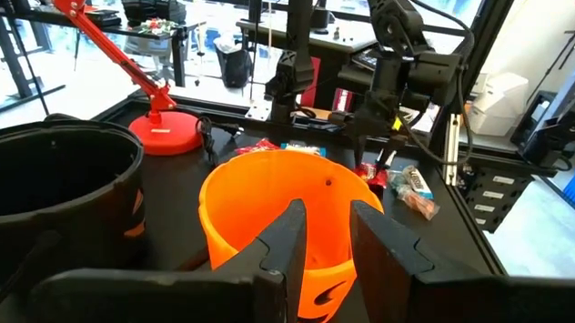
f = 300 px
less depth (the orange bucket at (x=269, y=206) vs pixel (x=11, y=237)): pixel (x=11, y=237)
measured depth of pixel (x=515, y=104): 276.3 cm
pixel (x=146, y=259) depth (from camera): 36.4 cm
pixel (x=518, y=265) depth from viewpoint: 153.6 cm
pixel (x=434, y=22) depth value: 298.4 cm
measured depth of pixel (x=146, y=132): 57.1 cm
viewer distance to pixel (x=175, y=22): 201.9 cm
pixel (x=518, y=265) ↔ the orange bucket at (x=269, y=206) distance: 178.6 cm
